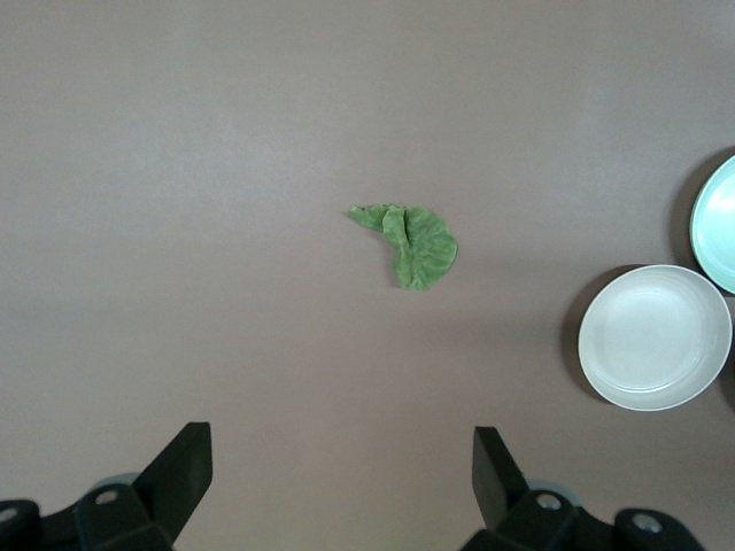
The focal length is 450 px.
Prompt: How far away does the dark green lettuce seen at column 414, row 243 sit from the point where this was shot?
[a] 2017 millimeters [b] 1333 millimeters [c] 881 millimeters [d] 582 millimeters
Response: d

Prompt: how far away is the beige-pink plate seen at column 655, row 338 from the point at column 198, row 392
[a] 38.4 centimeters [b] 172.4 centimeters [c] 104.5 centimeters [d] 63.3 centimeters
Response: d

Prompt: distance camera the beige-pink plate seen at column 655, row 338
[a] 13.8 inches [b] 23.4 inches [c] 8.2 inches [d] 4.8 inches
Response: b

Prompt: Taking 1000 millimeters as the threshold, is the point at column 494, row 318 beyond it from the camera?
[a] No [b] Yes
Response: a

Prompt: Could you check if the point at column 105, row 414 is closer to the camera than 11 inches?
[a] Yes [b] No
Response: b

